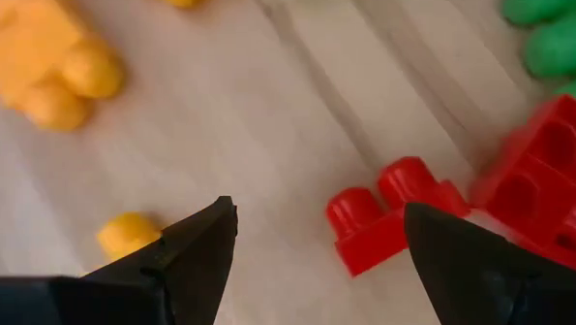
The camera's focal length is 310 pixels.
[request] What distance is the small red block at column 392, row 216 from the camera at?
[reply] Maybe 149 millimeters.
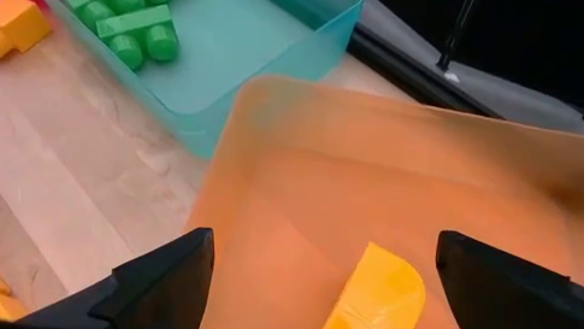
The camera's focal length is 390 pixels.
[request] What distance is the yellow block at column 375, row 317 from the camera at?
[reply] Maybe 183 millimeters.
